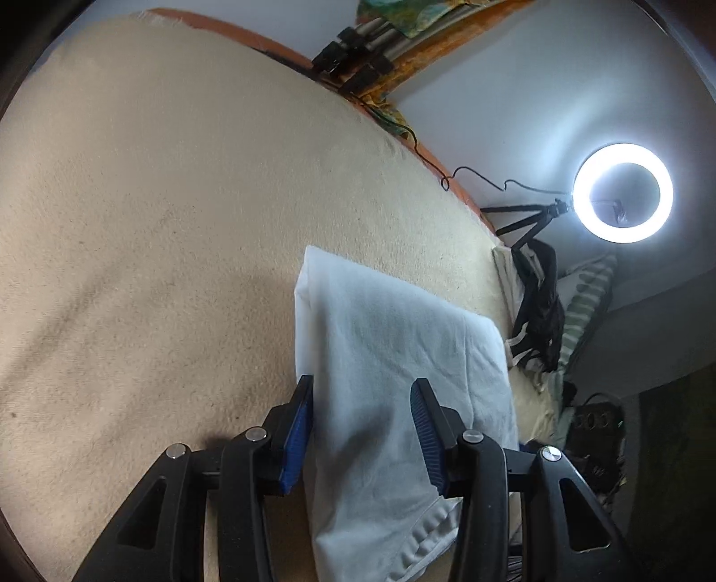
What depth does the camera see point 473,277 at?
The camera depth at point 473,277 is 33 cm.
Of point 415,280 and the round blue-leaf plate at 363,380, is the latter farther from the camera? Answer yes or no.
I don't see a round blue-leaf plate.
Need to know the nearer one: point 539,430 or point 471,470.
In this photo, of point 539,430 and point 471,470, the one closer to the camera is point 471,470.
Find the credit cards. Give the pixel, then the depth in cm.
I don't see the credit cards anywhere in the frame.
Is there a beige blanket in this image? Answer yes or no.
Yes.
